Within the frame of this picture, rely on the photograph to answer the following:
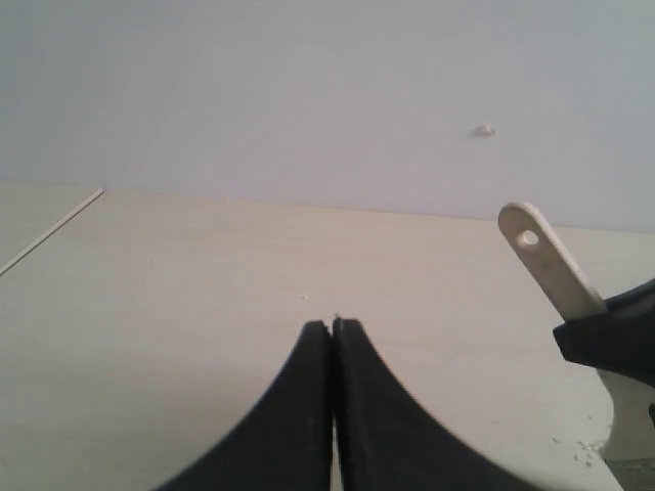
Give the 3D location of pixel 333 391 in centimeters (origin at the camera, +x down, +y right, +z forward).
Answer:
(3.2, 0.1, 9.7)

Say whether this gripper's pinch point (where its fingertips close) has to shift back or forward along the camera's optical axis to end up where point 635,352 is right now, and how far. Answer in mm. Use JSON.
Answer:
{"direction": "forward", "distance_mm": 46}

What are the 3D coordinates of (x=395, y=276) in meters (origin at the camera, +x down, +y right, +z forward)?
(0.059, 0.077, 0.555)

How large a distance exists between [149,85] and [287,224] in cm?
24.5

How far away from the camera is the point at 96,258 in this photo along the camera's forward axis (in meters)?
0.563

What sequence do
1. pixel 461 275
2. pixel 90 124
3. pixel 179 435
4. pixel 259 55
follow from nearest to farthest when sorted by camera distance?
pixel 179 435, pixel 461 275, pixel 259 55, pixel 90 124

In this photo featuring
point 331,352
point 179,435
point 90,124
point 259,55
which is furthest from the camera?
point 90,124

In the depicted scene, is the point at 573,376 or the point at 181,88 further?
the point at 181,88

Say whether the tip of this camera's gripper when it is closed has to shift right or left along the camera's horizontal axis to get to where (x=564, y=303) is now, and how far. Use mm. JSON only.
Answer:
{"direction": "right", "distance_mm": 84}

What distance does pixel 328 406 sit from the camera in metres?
0.090

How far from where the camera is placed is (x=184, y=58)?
0.615 metres

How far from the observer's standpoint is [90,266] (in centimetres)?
54.7

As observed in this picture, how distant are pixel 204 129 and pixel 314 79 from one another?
162 mm

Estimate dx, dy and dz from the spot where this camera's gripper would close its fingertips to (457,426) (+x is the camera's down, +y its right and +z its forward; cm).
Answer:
(11.8, 9.6, 25.5)

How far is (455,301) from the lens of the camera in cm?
51.8

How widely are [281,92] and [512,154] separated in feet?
0.989

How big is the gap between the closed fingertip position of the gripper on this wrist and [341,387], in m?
0.028

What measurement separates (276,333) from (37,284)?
0.256m

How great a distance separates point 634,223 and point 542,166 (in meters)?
0.154

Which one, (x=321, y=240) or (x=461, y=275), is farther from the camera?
(x=321, y=240)

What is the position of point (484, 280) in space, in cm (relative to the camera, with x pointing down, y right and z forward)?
(6.4, 17.5, 55.6)

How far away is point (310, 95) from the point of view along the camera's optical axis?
625mm

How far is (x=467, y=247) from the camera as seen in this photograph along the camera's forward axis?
0.624m

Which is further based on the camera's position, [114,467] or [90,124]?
[90,124]

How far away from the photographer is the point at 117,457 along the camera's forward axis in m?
0.339

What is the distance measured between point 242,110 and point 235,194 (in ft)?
0.405

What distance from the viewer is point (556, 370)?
432 mm
